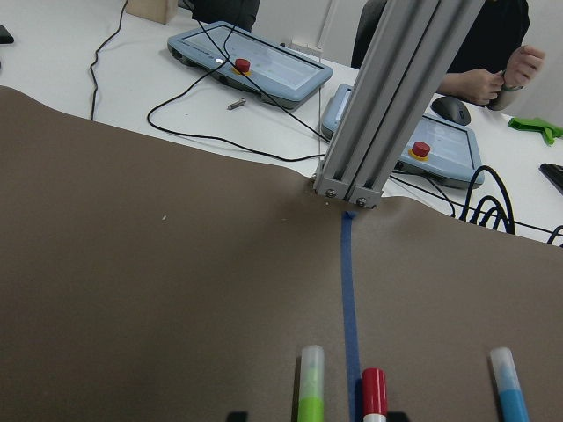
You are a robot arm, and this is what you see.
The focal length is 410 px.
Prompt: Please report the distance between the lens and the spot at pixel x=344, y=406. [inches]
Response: 10.6 inches, roughly.

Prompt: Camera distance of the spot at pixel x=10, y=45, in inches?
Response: Around 28.8 inches.

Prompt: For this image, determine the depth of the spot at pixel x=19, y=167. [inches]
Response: Around 14.4 inches.

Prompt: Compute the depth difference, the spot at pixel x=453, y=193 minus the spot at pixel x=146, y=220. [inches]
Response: It's 12.9 inches deeper.

